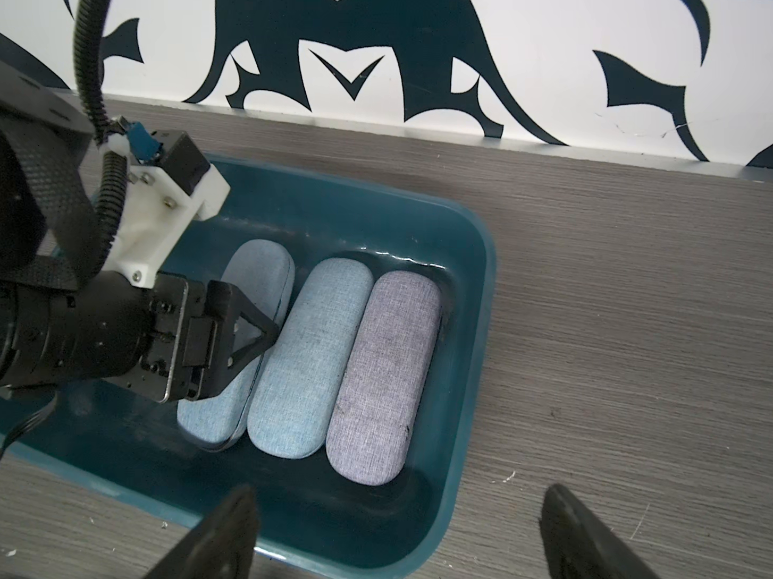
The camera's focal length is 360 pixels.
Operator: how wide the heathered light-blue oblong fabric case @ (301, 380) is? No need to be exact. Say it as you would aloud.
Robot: six centimetres
